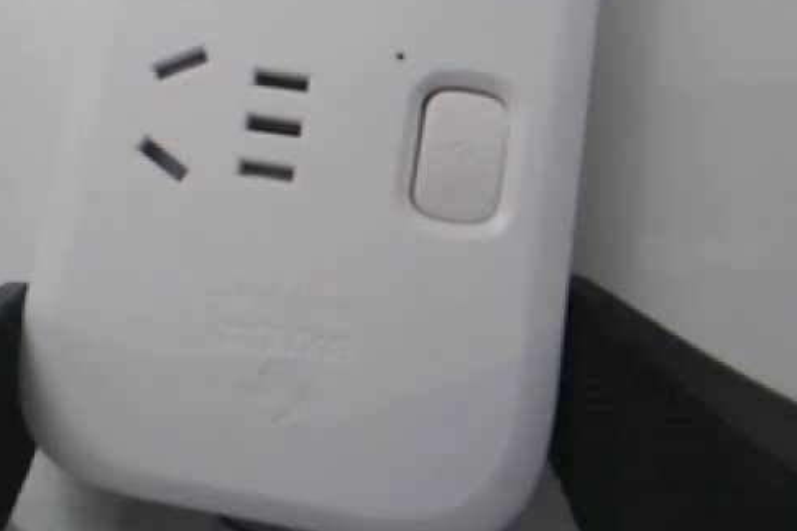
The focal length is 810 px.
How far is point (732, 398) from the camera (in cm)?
8.1
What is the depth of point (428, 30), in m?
0.11
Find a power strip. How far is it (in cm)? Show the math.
Position in the image: (301, 242)
Opposite edges: (81, 126), (578, 179)
Size in pixels = sqrt((578 - 81)^2 + (179 - 126)^2) = 500 px
Actual size ≈ 6.6 cm
Distance from the camera = focal length * actual size / size in pixels = 810 * 6.6 / 500 = 10.7 cm
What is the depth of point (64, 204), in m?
0.11
